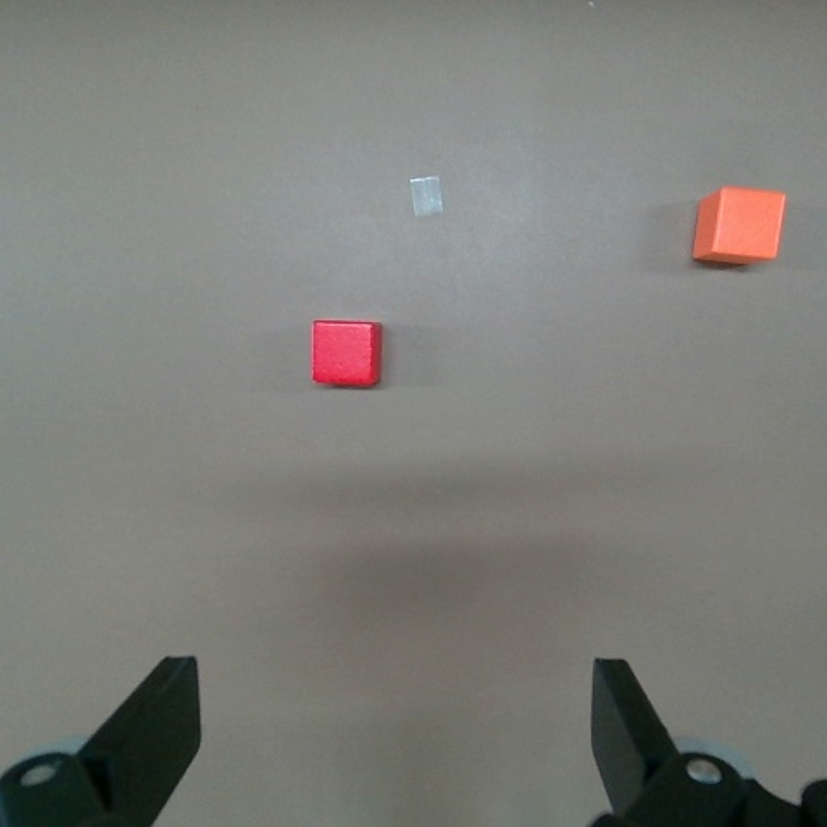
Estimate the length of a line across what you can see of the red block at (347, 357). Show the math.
Physical size ≈ 5.2 cm
Opposite edges: (347, 321), (347, 388)
Size in pixels = 388 - 321 = 67 px
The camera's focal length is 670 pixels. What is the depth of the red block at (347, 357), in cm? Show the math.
Depth = focal length × physical size / size in pixels = 670 × 5.2 / 67 = 52.0 cm
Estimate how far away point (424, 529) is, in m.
0.590
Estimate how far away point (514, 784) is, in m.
0.627
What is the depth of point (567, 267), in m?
0.553
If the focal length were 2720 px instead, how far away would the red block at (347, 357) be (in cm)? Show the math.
Depth = focal length × physical size / size in pixels = 2720 × 5.2 / 67 = 211.1 cm
